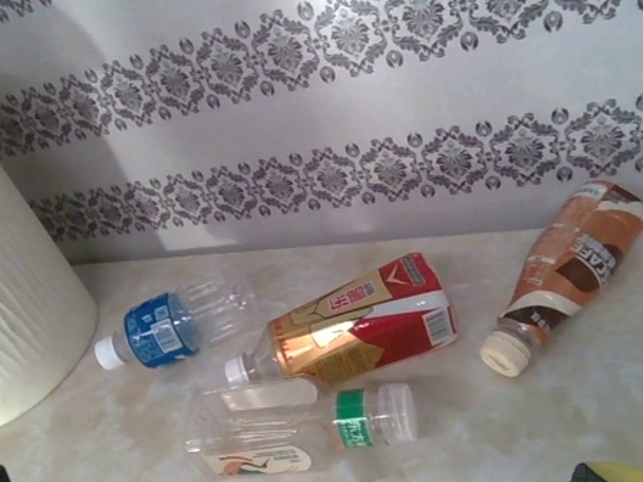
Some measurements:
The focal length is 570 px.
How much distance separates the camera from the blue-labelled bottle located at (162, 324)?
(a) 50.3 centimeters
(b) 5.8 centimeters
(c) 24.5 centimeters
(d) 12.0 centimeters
a
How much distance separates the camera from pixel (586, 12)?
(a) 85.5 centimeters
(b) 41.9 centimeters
b
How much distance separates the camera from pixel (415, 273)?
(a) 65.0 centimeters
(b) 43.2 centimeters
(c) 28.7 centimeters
b
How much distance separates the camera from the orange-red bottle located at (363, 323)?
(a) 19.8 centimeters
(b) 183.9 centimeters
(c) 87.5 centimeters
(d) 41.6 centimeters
d
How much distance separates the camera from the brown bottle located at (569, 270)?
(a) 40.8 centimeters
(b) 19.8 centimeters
a
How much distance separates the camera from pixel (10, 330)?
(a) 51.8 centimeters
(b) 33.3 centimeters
a
